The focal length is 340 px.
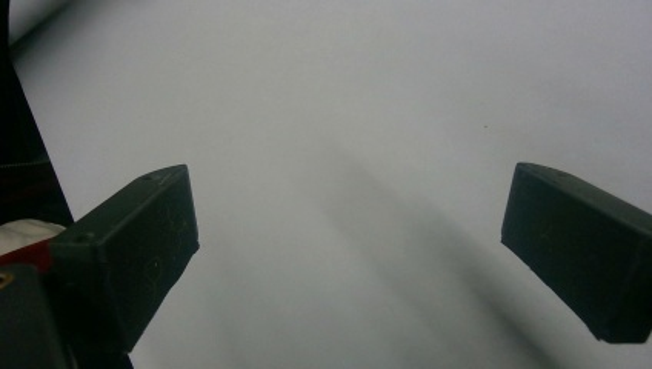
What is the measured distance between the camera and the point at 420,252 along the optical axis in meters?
0.132

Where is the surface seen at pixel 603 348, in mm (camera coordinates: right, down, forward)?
(87, 51, 103)

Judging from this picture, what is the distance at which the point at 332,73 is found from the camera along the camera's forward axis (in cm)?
18.5

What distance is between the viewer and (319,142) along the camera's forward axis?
0.169 metres

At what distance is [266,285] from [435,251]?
73mm

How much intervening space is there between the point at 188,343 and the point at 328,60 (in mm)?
160

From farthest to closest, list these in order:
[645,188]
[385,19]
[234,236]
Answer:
1. [385,19]
2. [234,236]
3. [645,188]

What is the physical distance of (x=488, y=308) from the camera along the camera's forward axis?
0.117 m

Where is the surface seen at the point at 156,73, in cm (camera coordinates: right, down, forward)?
(-12.0, -7.9, 23.6)

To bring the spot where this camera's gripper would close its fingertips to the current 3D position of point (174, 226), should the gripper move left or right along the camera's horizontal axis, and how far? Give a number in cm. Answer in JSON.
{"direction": "left", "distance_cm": 4.6}

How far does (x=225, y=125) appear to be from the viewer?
0.194 meters

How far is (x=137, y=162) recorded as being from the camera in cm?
20.5

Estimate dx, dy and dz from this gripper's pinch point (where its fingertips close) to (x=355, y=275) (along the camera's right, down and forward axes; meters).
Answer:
(0.004, 0.031, 0.024)

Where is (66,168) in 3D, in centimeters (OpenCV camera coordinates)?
(-17.4, -1.1, 22.4)

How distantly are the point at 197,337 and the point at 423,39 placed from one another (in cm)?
18.3

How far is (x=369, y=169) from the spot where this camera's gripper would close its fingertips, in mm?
46

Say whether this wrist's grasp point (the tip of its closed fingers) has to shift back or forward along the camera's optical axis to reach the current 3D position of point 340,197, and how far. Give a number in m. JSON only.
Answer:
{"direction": "forward", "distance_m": 0.041}

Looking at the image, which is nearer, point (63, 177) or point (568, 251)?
point (568, 251)

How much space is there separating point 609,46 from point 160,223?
0.187 m

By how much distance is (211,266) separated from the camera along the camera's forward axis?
159mm

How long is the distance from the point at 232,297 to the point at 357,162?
84 mm

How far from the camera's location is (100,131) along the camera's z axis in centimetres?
22.9

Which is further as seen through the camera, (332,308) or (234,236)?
(234,236)

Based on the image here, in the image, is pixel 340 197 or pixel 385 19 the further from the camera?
pixel 385 19

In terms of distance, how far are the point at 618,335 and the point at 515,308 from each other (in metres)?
0.055

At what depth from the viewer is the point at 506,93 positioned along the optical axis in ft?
0.491

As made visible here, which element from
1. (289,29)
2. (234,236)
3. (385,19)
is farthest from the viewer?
(289,29)
